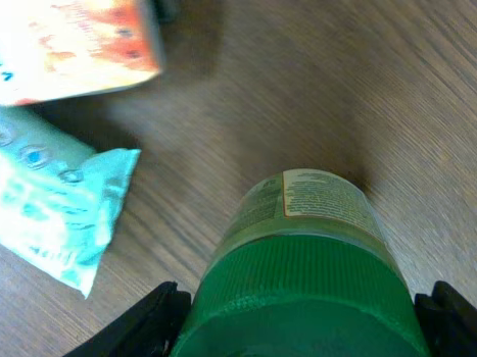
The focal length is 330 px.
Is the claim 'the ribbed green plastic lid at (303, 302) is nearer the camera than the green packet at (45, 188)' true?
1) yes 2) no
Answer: 1
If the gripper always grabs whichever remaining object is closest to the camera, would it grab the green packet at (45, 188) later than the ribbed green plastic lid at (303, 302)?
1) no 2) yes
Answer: 2
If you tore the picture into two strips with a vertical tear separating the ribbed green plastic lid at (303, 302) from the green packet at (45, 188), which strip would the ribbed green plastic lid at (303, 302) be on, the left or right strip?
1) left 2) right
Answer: 2
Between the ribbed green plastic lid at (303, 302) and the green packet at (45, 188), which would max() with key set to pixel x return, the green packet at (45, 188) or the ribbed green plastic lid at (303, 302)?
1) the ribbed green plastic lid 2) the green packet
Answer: 1
